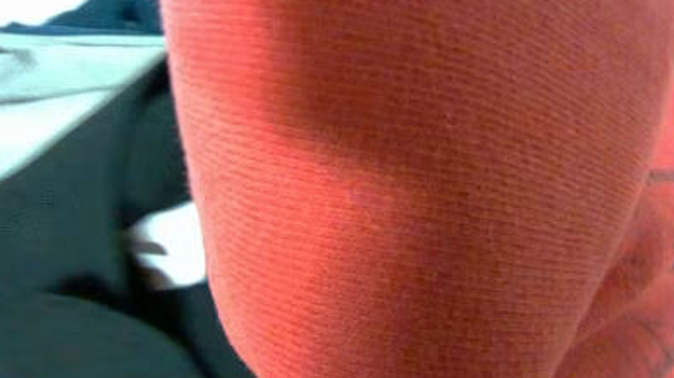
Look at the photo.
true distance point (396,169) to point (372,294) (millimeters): 16
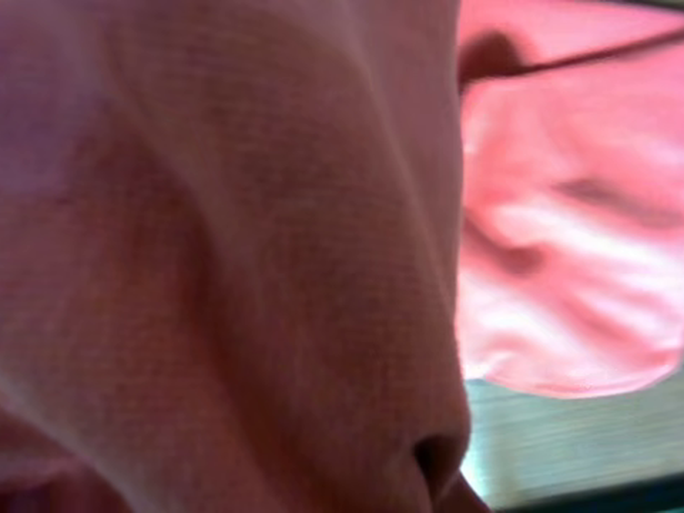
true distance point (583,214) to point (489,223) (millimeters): 45
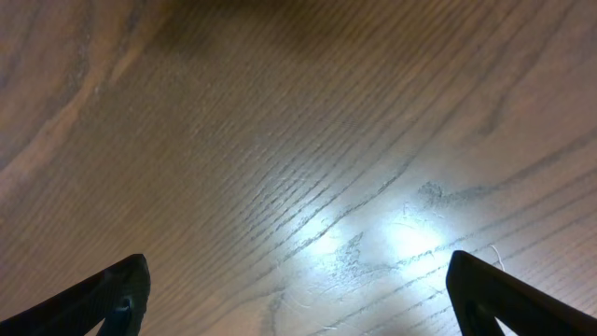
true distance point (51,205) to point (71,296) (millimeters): 191
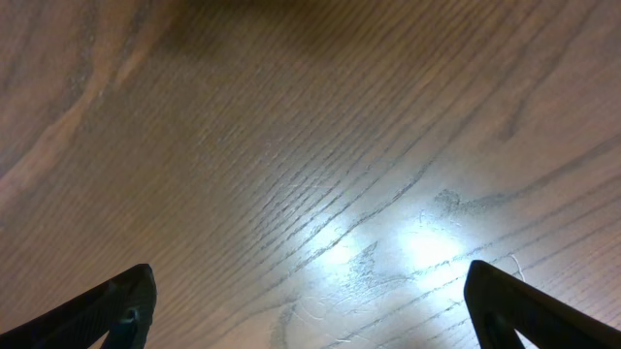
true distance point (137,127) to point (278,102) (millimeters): 89
